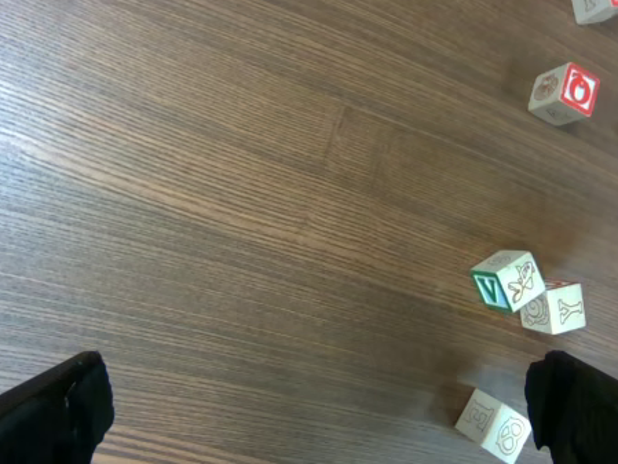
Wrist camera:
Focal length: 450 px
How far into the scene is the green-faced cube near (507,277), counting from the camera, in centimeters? Approx. 28.3 centimeters.
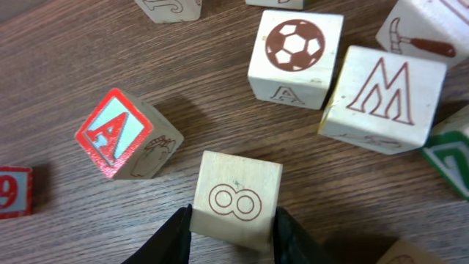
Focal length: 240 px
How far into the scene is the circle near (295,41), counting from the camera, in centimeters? Approx. 9.2 centimeters.
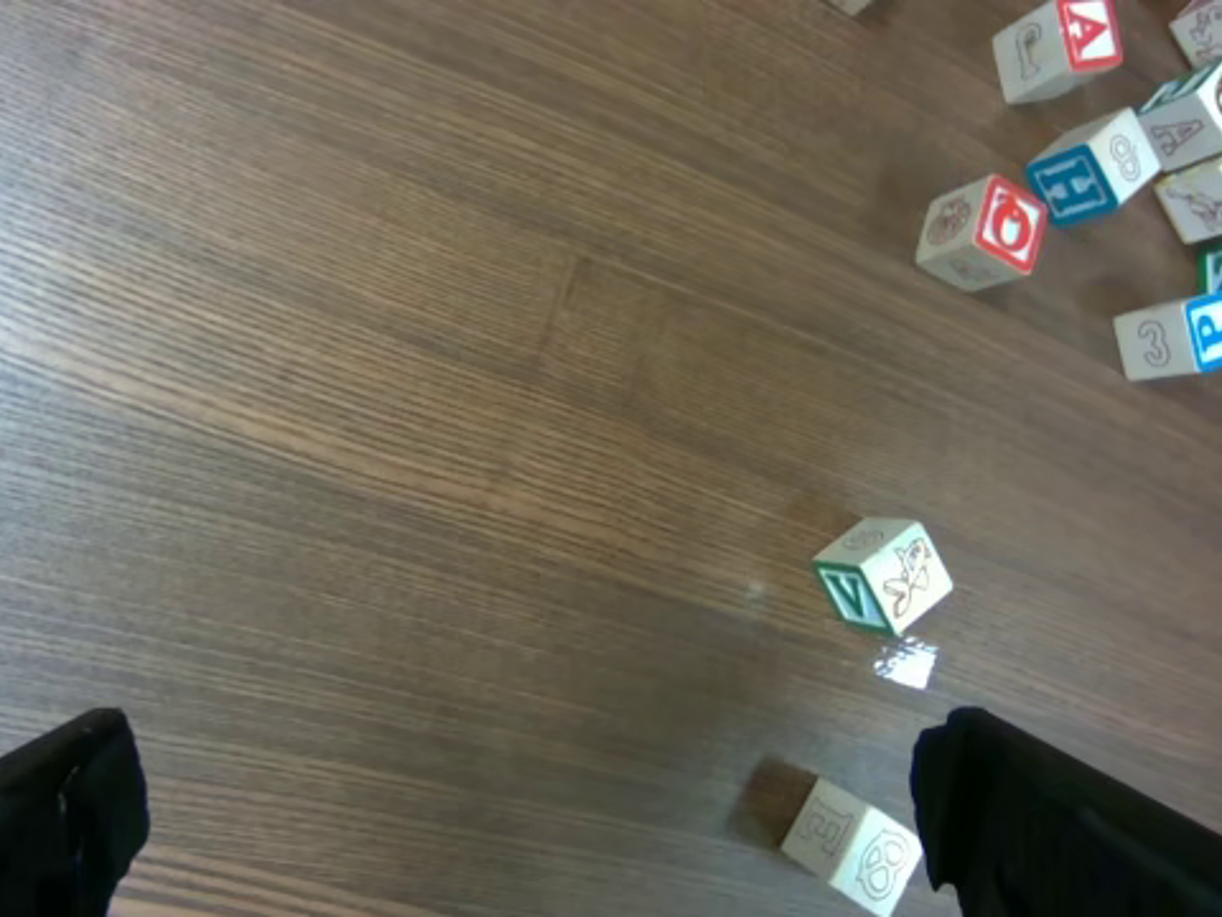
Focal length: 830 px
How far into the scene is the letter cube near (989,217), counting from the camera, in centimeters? Approx. 30.4 centimeters.
